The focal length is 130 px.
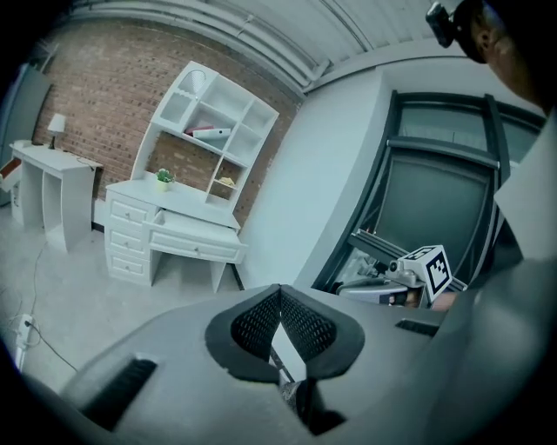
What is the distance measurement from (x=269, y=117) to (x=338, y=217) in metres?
1.314

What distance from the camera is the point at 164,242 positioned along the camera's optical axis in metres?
0.554

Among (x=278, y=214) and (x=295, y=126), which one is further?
(x=295, y=126)

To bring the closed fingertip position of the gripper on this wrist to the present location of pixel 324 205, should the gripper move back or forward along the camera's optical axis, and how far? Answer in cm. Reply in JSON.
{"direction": "forward", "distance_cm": 72.0}

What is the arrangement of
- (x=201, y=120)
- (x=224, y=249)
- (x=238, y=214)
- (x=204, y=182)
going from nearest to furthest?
(x=224, y=249) → (x=201, y=120) → (x=204, y=182) → (x=238, y=214)

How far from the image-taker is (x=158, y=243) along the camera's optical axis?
0.540 meters

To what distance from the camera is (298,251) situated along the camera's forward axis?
0.890m

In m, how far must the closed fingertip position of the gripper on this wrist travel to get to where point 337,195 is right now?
0.776

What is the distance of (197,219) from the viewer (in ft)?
2.851

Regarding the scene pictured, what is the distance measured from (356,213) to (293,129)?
1311mm

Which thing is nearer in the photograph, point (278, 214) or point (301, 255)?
point (301, 255)

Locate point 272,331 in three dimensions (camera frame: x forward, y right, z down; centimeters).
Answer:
(8.2, -0.4, 8.5)

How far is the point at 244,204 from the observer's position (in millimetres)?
1670

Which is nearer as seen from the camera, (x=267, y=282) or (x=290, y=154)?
(x=267, y=282)

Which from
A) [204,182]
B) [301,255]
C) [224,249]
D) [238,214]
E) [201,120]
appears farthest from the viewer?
[238,214]

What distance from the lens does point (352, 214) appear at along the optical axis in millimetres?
890

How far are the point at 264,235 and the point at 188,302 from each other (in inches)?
37.14

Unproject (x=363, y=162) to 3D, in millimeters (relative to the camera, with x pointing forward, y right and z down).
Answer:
(767, 578, -394)

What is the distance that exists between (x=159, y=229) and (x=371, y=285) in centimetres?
82.6

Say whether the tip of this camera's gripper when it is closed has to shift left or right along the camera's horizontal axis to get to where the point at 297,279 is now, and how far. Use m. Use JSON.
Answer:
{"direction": "right", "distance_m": 0.118}

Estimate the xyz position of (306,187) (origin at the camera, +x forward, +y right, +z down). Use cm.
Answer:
(100.7, 22.2, -25.6)

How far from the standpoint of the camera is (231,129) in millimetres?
1118

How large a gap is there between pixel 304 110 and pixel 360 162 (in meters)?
1.254

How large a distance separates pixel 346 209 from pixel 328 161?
37.8cm

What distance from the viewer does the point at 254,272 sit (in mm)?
1247

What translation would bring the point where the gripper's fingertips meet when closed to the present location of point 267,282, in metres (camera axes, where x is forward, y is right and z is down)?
(0.935, -0.101, 0.482)

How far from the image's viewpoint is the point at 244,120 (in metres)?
1.216
